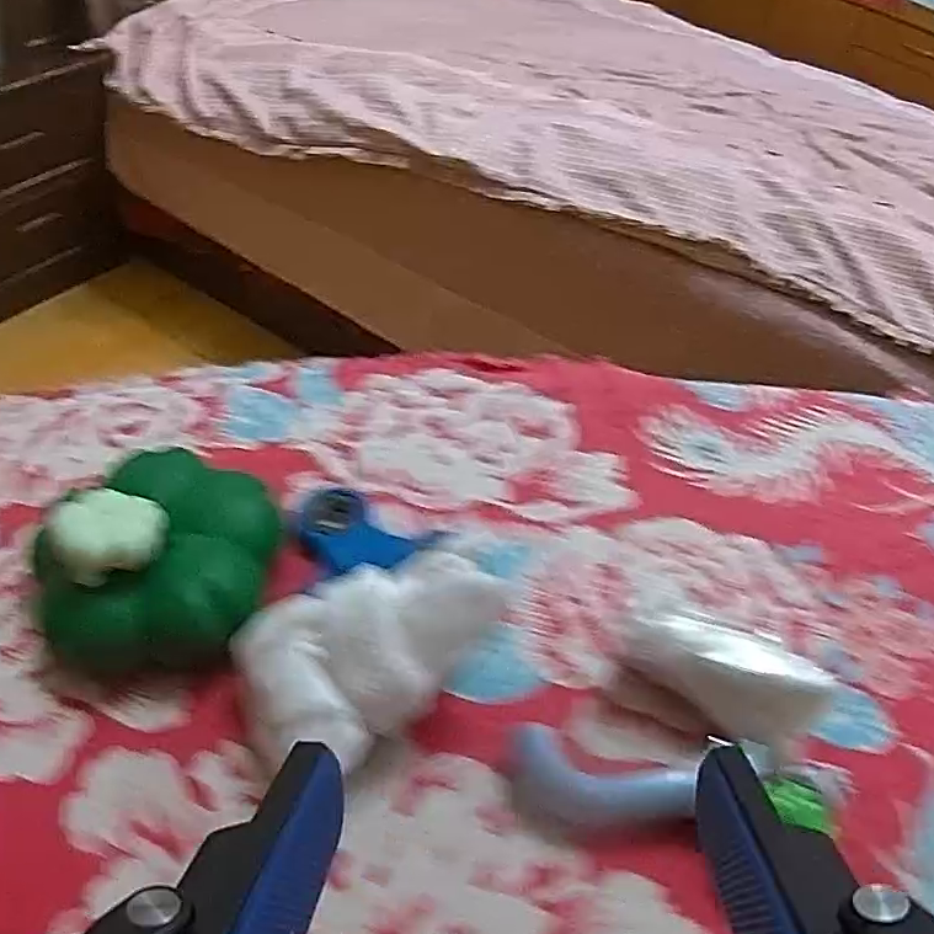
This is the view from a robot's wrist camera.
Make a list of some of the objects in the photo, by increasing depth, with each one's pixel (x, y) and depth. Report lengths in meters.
1. white plush toy: [347, 663]; 0.195 m
2. bright green object: [796, 802]; 0.196 m
3. light blue curved handle: [543, 782]; 0.203 m
4. bright green object: [208, 575]; 0.219 m
5. blue plastic toy: [336, 528]; 0.265 m

